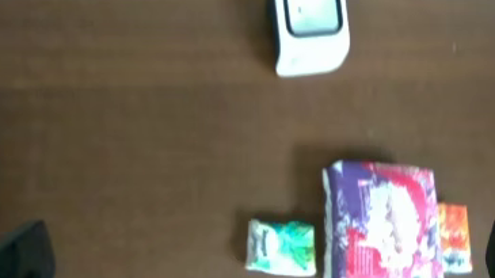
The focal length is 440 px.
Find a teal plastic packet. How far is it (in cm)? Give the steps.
Position in the image: (280, 255)
Endpoints: (248, 247), (314, 249)
Size in pixels = sqrt((314 - 248)^2 + (249 - 247)^2) = 66 px
Actual size: about 7.2 cm
Depth = focal length * actual size / size in pixels = 440 * 7.2 / 66 = 48.0 cm
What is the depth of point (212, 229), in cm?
49.0
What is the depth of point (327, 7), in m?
0.536
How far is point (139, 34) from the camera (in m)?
0.552
